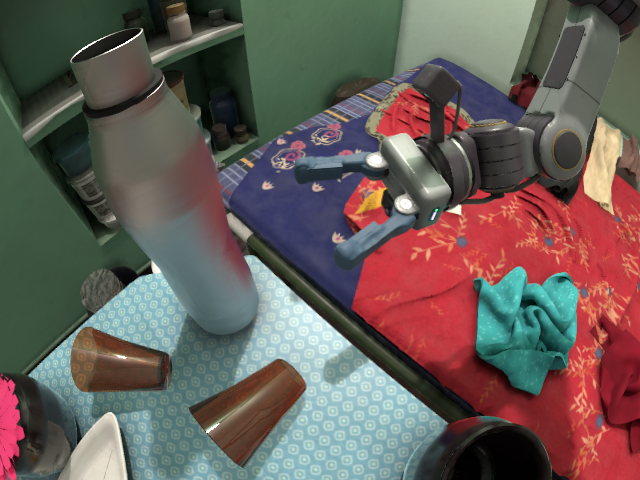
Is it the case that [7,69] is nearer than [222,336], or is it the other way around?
[222,336]

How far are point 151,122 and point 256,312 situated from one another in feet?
0.747

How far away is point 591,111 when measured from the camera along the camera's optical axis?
0.218m

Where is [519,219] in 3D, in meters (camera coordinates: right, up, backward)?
(0.471, 0.048, -0.660)

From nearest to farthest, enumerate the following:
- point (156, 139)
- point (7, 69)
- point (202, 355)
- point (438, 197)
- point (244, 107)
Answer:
point (156, 139)
point (438, 197)
point (202, 355)
point (7, 69)
point (244, 107)

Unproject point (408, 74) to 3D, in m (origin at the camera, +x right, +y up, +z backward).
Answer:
(0.331, 0.618, -1.065)

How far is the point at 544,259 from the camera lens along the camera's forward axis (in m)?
0.597

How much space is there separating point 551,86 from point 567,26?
8.1 cm

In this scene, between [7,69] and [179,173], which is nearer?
[179,173]

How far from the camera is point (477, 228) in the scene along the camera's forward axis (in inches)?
25.38

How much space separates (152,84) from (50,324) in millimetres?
980

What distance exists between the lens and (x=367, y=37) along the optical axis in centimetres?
103.4

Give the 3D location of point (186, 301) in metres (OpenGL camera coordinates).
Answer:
(-0.107, -0.049, -0.240)

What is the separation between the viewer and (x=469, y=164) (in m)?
0.240

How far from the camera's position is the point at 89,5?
0.539m

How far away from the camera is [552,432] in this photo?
0.387 meters

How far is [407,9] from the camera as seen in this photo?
3.415 feet

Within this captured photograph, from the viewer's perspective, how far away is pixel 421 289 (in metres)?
0.562

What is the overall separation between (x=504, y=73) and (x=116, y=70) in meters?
1.263

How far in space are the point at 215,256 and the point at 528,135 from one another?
293 millimetres

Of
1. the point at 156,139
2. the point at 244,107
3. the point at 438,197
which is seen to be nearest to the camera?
the point at 156,139

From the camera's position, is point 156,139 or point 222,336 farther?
point 222,336

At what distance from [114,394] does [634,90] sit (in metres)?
1.696
